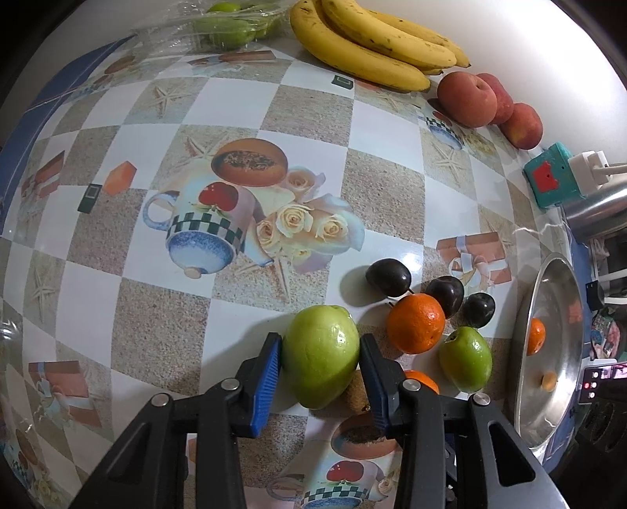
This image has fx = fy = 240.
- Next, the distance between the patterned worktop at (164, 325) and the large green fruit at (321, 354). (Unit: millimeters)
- 92 millimetres.
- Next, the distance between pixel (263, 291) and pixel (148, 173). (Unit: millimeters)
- 119 millimetres.
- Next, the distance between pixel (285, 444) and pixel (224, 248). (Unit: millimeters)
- 124 millimetres.
